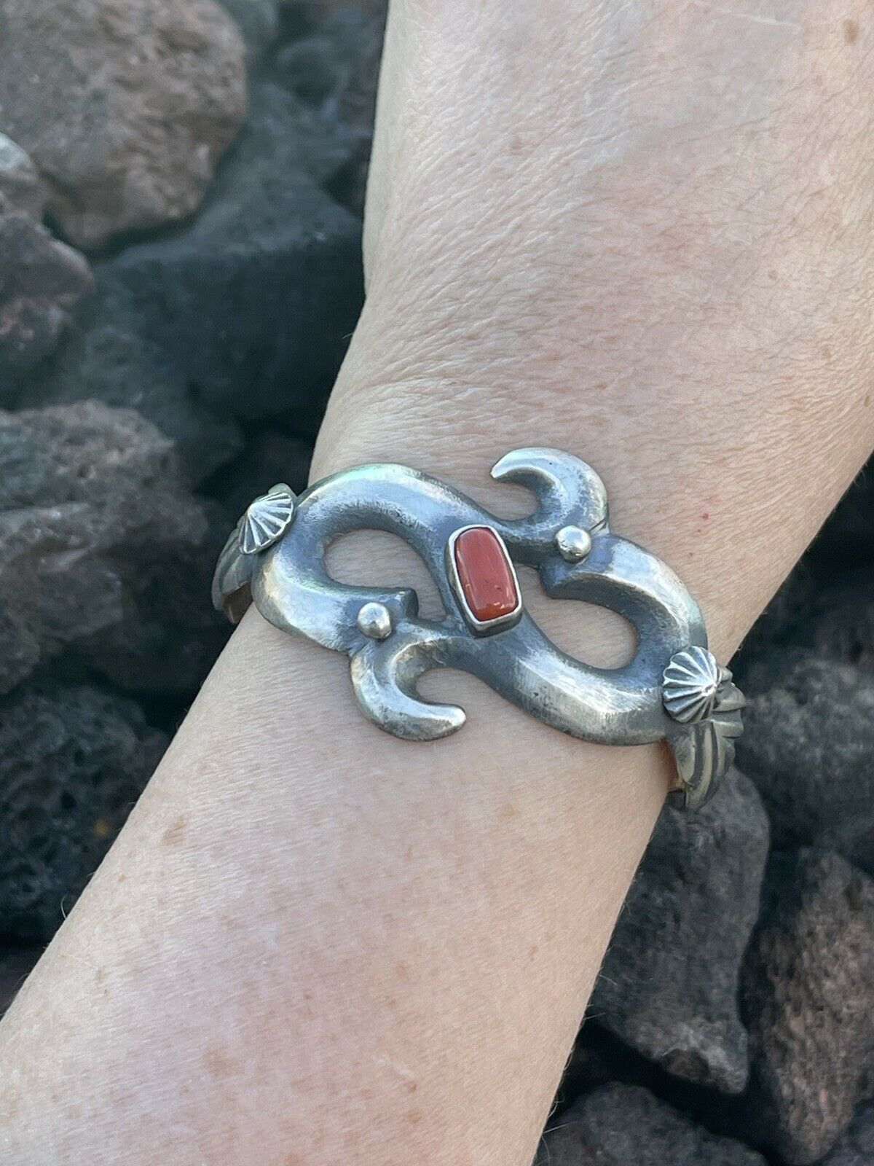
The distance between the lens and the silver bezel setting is 19.6 cm.
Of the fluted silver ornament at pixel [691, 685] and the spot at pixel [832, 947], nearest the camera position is the fluted silver ornament at pixel [691, 685].
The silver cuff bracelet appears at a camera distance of 19.5 cm.
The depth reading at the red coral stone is 19.6 cm.
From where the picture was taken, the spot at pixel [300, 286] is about 29.0 cm away.
